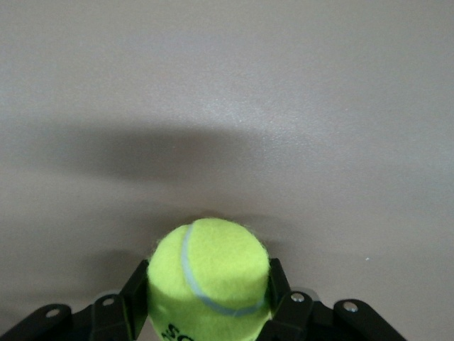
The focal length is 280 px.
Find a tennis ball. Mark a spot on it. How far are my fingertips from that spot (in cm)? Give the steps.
Where the fingertips would meet: at (210, 271), depth ≈ 16.4 cm
Tennis ball: at (208, 269), depth ≈ 12.1 cm
Forward = object depth - fingertip depth = 12.1 - 16.4 = -4.3 cm
Right of the fingertips ≈ 0.2 cm
Down from the fingertips ≈ -1.7 cm
Distance = √(forward² + right² + down²) = √((-4.3)² + 0.2² + (-1.7)²) = 4.6 cm
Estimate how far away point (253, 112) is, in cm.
16.6
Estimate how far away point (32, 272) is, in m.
0.167
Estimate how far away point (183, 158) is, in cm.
16.7
